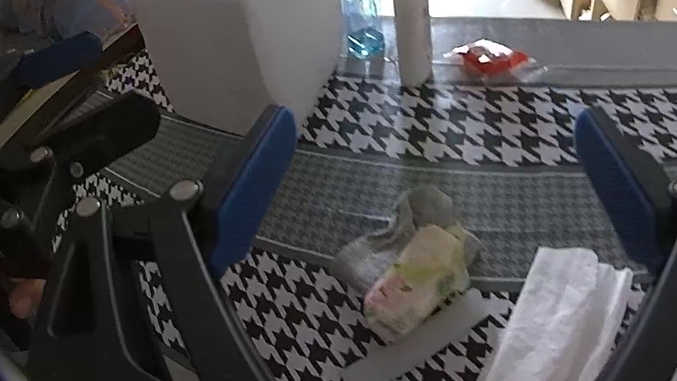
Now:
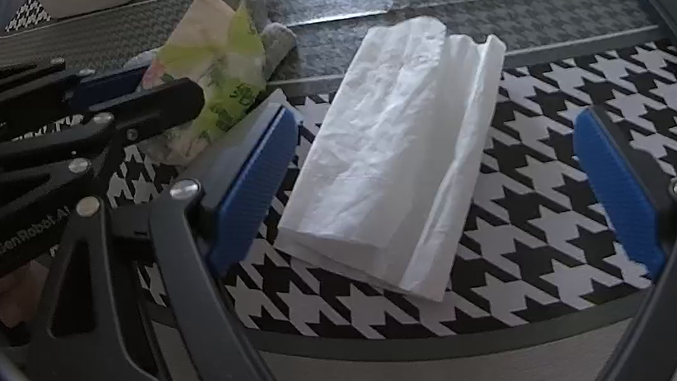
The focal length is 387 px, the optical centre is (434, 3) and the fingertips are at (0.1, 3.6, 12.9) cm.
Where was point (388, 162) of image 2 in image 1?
[562, 349]
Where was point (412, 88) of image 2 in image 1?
[577, 302]
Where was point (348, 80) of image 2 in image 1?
[528, 289]
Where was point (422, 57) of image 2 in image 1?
[584, 281]
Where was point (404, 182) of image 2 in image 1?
[570, 359]
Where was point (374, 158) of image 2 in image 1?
[553, 345]
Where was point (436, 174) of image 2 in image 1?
[586, 353]
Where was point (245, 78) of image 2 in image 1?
[459, 287]
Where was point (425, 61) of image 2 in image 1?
[586, 284]
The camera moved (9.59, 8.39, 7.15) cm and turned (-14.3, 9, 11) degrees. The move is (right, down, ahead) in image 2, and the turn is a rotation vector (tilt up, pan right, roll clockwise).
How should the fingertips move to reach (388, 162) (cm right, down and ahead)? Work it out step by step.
In image 1: (562, 349)
Lens distortion: too large to triangulate
Depth by eye ≈ 12.9 cm
Right of the camera ≈ -1.6 cm
Down from the camera ≈ 5.7 cm
From the fingertips = (right, down, depth) - fingertips = (-1.6, 5.7, 12.9) - (0.1, 3.6, 12.9) = (-1.7, 2.1, 0.0) cm
Is that point where the fingertips would close? no
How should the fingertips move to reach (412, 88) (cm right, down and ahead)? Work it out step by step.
In image 1: (577, 302)
Lens distortion: too large to triangulate
Depth by eye ≈ 15.5 cm
Right of the camera = (x - centre x) * depth / focal length = (412 - 434) * 15.5 / 387 = -0.9 cm
Down from the camera = (y - centre y) * depth / focal length = (88 - 3) * 15.5 / 387 = 3.4 cm
From the fingertips = (right, down, depth) - fingertips = (-0.9, 3.4, 15.5) - (0.1, 3.6, 12.9) = (-1.0, -0.2, 2.6) cm
Is that point where the fingertips would close? no
